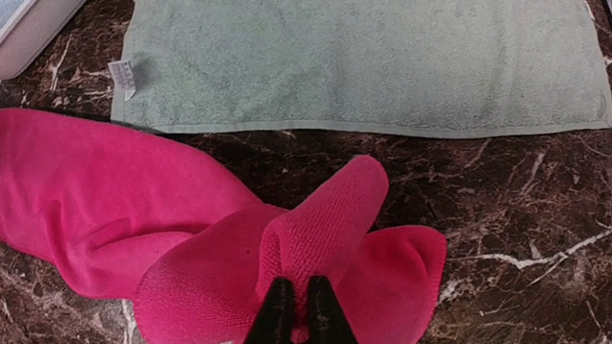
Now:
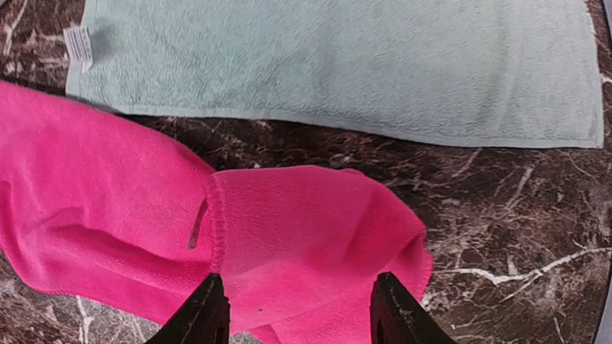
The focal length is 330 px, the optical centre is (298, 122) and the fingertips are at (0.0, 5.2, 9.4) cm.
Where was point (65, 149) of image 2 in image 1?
[112, 168]
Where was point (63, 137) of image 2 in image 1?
[110, 158]
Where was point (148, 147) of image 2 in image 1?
[186, 160]
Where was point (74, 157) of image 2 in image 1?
[120, 174]
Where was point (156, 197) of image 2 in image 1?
[195, 203]
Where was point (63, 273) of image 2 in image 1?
[110, 279]
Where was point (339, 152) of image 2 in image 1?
[357, 152]
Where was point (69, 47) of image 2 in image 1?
[114, 78]
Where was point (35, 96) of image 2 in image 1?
[83, 124]
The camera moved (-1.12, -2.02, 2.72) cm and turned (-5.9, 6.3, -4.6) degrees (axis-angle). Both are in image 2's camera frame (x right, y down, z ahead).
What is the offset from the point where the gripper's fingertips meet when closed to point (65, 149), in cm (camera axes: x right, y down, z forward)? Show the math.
Same point in image 1: (112, 168)
Lens distortion: large, but it mostly cancels out here
Corrected for the turn = (112, 168) rotated by (5.9, -6.3, 4.6) degrees = (60, 118)
Disparity in y = 118 - 149 = -31 px
Pixels from centre = 118 - 122 = -4 px
Depth = (focal length · move down - pixels from centre · move ahead) / disparity = (330 · (-2.02) - (-4) · 2.72) / (-31) = (-666.6 - (-10.88)) / (-31) = -655.72 / (-31) = 21.2 cm
Right of the camera ≈ -18.1 cm
Down from the camera ≈ 2.1 cm
From the fingertips = (right, down, depth) - fingertips = (-18.1, 2.1, 21.2) - (0.0, 5.2, 9.4) = (-18.1, -3.1, 11.8) cm
Would the fingertips close on that exact spot? no
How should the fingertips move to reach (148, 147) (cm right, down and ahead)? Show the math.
Same point in image 1: (186, 160)
Lens distortion: small
Corrected for the turn = (186, 160) rotated by (5.9, -6.3, 4.6) degrees = (143, 116)
Disparity in y = 116 - 147 = -31 px
Pixels from centre = 116 - 122 = -6 px
Depth = (focal length · move down - pixels from centre · move ahead) / disparity = (330 · (-2.02) - (-6) · 2.72) / (-31) = (-666.6 - (-16.32)) / (-31) = -650.28 / (-31) = 21.0 cm
Right of the camera ≈ -10.3 cm
Down from the camera ≈ 1.7 cm
From the fingertips = (right, down, depth) - fingertips = (-10.3, 1.7, 21.0) - (0.0, 5.2, 9.4) = (-10.3, -3.5, 11.6) cm
Would the fingertips close on that exact spot? no
